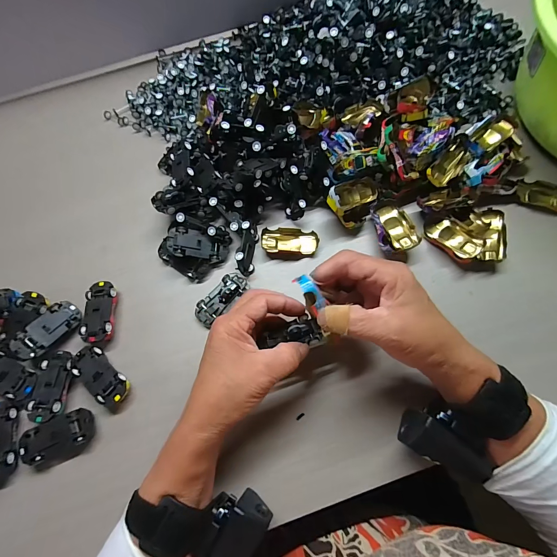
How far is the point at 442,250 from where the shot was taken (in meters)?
0.348

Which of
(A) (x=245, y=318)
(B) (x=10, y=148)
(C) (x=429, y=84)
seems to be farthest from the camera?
(B) (x=10, y=148)

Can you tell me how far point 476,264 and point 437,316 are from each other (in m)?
0.156

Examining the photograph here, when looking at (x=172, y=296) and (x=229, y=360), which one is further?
(x=172, y=296)

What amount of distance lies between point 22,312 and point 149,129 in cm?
27.8

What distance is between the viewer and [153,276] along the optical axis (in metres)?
0.353

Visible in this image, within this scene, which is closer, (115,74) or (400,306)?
(400,306)

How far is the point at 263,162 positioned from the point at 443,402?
0.293m

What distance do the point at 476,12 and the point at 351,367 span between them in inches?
21.10

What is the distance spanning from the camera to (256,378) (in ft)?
0.763

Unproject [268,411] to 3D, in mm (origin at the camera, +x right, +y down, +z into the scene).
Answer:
(-9, 127, 297)

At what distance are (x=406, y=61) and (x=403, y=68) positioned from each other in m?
0.017

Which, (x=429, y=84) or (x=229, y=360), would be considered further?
(x=429, y=84)

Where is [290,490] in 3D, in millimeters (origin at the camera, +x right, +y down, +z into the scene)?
(10, 184, 272)

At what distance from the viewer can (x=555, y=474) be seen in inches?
8.88

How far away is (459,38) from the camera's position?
419mm

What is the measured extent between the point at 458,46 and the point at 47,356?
61.7 centimetres

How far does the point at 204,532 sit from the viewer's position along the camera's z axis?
23.3 centimetres

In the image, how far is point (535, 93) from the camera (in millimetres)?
367

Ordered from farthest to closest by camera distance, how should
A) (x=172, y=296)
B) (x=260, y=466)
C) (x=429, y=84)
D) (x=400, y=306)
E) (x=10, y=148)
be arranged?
1. (x=10, y=148)
2. (x=429, y=84)
3. (x=172, y=296)
4. (x=260, y=466)
5. (x=400, y=306)

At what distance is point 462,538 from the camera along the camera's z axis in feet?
0.706

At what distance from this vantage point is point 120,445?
29.8cm

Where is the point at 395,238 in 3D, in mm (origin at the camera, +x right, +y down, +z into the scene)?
(132, -45, 352)
